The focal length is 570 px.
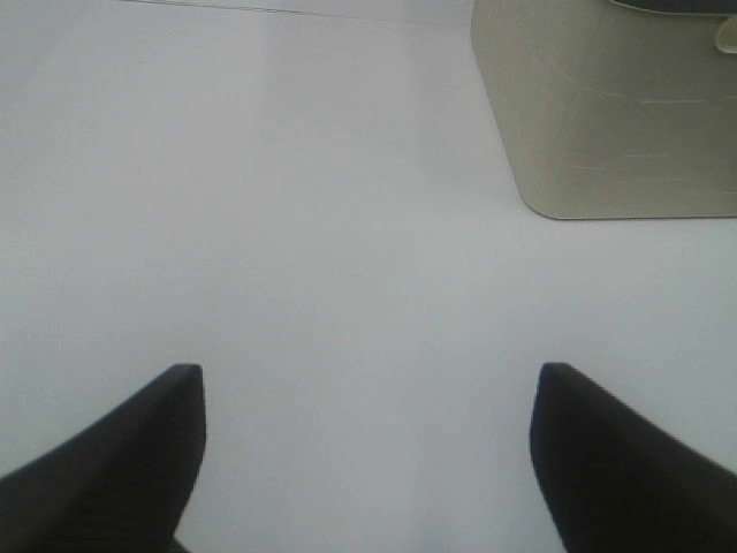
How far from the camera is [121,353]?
1.235 feet

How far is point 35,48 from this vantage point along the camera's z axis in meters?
0.608

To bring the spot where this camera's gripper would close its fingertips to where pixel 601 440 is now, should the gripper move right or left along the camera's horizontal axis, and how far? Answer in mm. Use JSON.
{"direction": "right", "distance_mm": 36}

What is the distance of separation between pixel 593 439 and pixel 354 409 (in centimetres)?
27.4

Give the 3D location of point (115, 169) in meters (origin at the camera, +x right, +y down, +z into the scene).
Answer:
(-0.214, -0.073, 0.490)

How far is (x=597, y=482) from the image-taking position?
0.093m

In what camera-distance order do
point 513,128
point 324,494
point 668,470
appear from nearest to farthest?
point 668,470 → point 324,494 → point 513,128

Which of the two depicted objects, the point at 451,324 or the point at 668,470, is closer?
the point at 668,470

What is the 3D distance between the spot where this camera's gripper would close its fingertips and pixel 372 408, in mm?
245

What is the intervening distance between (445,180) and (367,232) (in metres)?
0.091

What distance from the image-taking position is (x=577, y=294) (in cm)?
41.9

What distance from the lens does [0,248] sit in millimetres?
431

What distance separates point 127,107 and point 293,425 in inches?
14.24

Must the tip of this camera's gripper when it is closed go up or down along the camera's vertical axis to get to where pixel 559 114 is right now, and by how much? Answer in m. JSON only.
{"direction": "up", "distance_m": 0.131}

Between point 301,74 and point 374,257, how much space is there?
258 mm

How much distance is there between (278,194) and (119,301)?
14.8 centimetres

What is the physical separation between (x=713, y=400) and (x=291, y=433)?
266mm

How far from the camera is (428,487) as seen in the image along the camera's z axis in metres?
0.328

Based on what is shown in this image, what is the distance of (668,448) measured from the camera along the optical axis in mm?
85

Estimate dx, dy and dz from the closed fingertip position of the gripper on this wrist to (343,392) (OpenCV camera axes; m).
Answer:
(-0.016, 0.054, 0.243)

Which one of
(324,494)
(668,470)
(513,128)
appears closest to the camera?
(668,470)

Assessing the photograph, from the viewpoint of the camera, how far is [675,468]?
79 mm

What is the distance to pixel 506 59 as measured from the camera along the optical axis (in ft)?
1.680

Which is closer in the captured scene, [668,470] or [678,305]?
[668,470]

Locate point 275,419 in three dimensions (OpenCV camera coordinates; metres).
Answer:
(-0.056, 0.099, 0.350)

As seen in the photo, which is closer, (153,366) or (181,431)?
(181,431)

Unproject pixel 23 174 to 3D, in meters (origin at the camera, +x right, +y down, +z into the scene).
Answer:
(-0.286, -0.068, 0.483)
